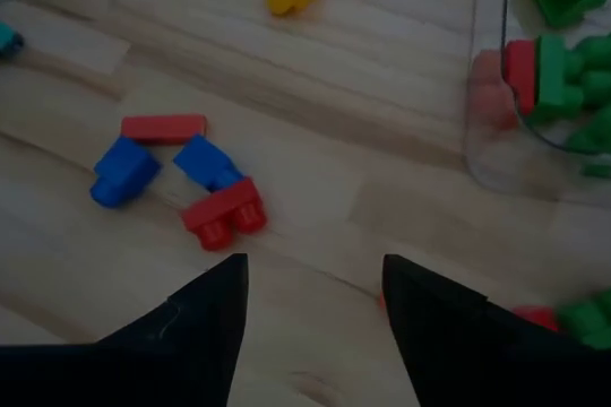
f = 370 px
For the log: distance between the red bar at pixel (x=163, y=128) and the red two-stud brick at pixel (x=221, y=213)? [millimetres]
About 105 millimetres.

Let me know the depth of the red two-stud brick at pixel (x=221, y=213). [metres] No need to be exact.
About 0.29 metres.

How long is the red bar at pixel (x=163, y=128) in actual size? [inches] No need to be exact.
About 3 inches.

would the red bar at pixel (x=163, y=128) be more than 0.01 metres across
Yes.

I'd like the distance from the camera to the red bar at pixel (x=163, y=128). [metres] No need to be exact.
About 0.33 metres.

